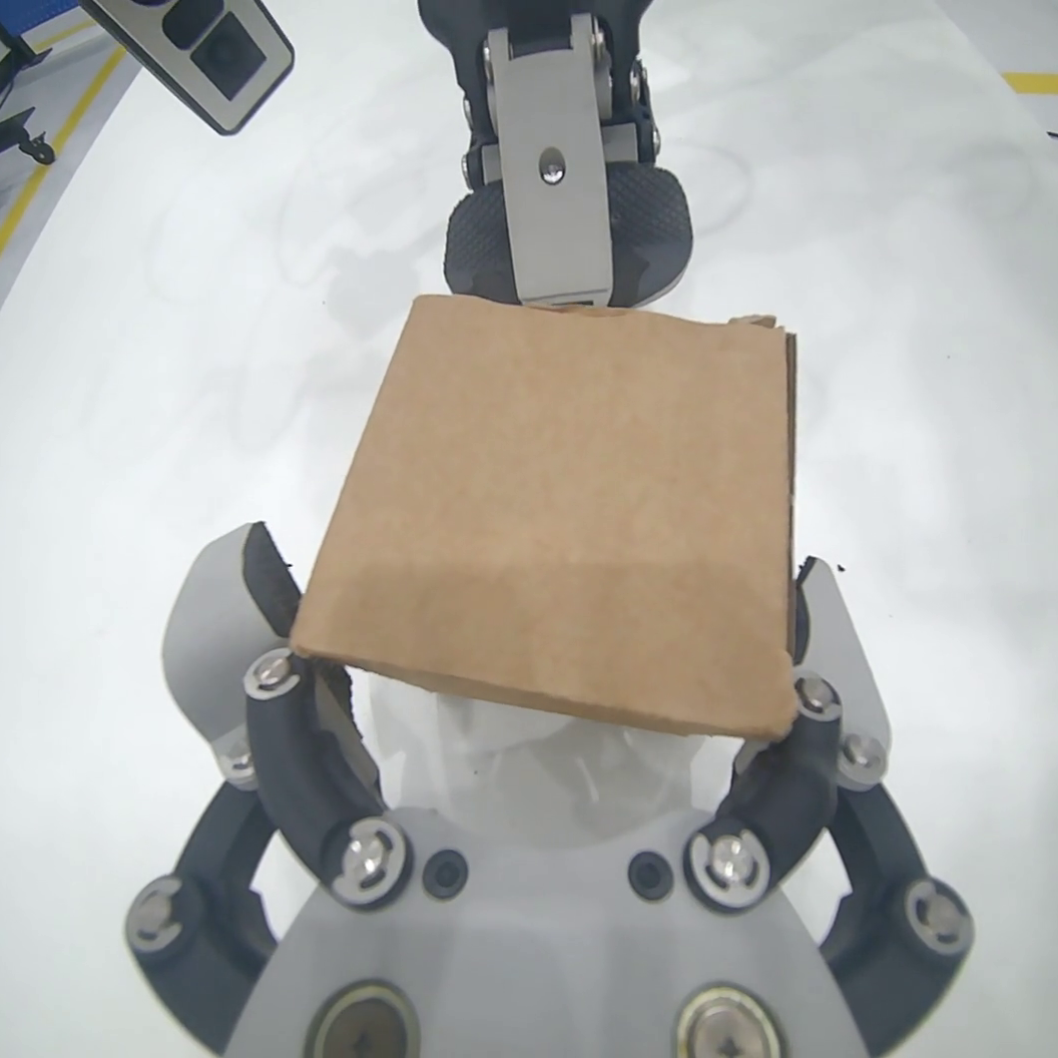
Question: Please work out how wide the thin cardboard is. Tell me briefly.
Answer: That'd be about 8.0 cm.

